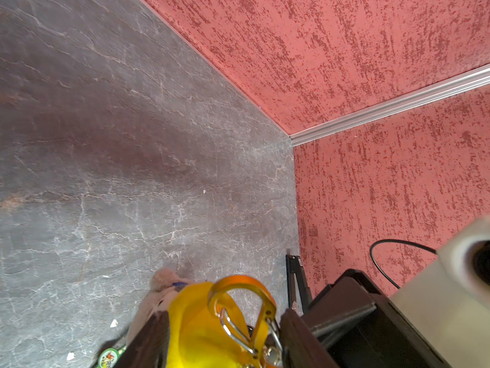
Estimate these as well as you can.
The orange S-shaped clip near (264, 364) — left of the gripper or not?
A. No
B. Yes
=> A
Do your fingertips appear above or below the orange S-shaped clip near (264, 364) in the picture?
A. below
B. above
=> B
